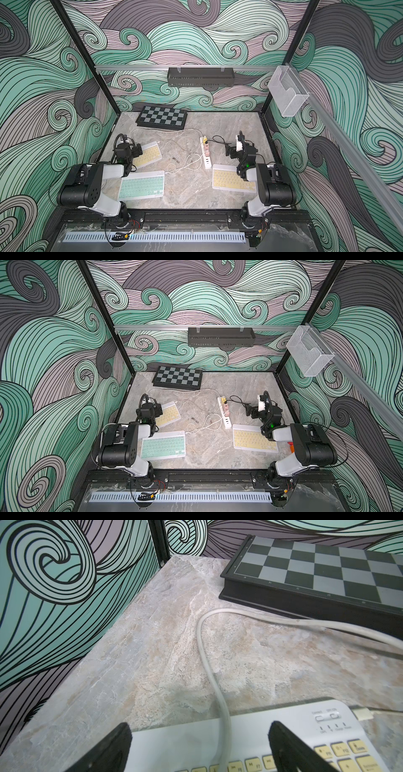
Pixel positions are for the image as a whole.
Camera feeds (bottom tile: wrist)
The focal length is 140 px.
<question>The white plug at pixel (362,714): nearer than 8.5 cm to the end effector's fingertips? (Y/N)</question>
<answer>N</answer>
